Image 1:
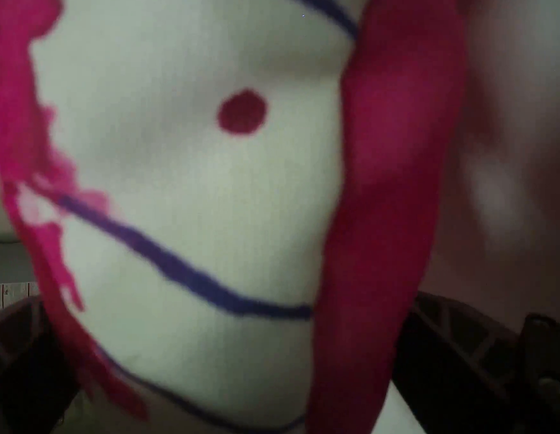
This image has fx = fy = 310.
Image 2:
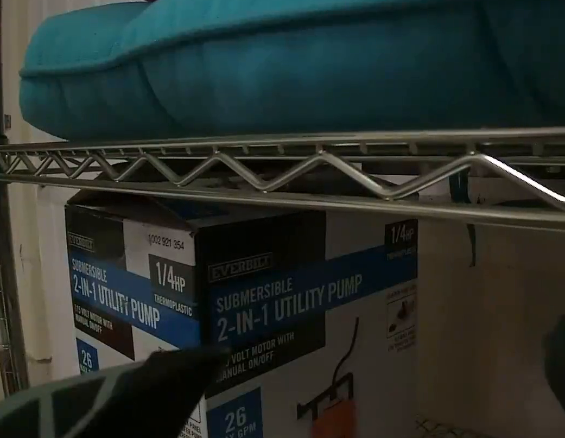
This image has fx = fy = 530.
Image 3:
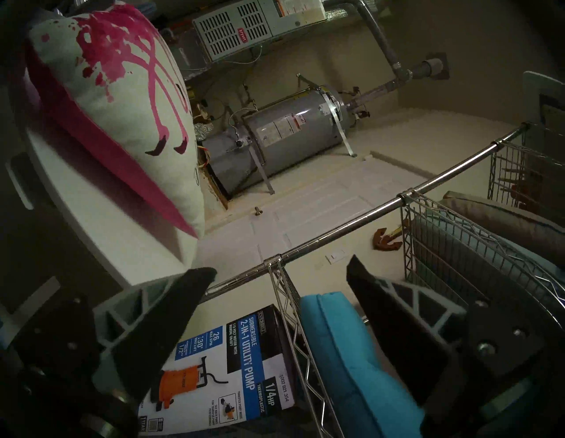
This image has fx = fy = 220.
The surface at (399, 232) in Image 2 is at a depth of 46.0 centimetres.
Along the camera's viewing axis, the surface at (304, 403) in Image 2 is 40.1 centimetres out.
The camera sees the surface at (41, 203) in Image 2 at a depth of 179.3 centimetres.
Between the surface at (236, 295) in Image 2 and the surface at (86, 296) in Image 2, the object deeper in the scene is the surface at (86, 296) in Image 2.
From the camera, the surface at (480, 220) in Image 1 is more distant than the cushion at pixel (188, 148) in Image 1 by 9.3 centimetres.
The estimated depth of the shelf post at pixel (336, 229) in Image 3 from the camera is 49.0 centimetres.
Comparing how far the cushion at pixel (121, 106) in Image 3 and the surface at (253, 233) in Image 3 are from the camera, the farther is the surface at (253, 233) in Image 3.
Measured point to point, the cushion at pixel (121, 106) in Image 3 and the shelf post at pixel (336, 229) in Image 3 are 45.1 centimetres apart.
